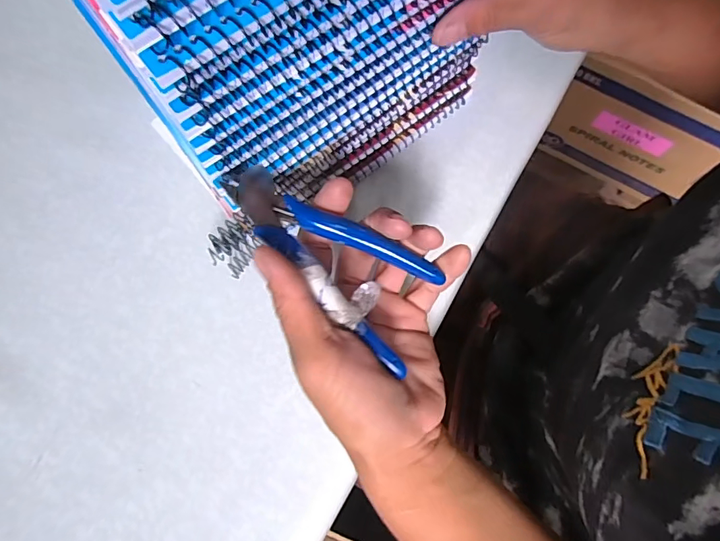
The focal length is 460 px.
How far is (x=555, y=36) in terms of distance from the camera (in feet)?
0.798

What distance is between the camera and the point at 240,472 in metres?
0.292

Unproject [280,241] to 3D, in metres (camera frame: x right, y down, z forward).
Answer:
(-0.037, -0.013, 0.215)

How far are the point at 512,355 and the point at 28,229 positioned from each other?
0.388 meters

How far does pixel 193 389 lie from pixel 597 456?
239 millimetres

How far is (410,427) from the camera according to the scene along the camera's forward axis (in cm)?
21.0

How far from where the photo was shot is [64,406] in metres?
0.302

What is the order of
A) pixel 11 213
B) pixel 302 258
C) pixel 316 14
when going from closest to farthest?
pixel 316 14 < pixel 302 258 < pixel 11 213

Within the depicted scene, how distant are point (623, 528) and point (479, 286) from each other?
247mm

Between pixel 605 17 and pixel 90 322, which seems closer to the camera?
pixel 605 17

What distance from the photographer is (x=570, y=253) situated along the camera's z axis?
1.335 feet

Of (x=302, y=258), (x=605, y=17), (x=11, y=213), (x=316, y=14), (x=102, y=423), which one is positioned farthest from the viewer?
(x=11, y=213)

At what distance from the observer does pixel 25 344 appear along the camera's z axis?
31.2cm

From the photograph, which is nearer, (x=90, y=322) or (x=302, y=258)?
(x=302, y=258)

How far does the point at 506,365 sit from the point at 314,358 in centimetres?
25.5

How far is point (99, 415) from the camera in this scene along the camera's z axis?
301 millimetres

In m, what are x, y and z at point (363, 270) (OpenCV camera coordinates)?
(0.002, 0.000, 0.248)

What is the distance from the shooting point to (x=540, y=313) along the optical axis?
397 millimetres

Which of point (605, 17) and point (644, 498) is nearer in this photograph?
point (644, 498)

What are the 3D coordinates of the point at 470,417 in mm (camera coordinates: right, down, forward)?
(95, 127, 399)

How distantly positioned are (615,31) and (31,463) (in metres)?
0.428

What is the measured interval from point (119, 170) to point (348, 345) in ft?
0.812

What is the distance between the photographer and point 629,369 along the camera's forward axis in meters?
0.226
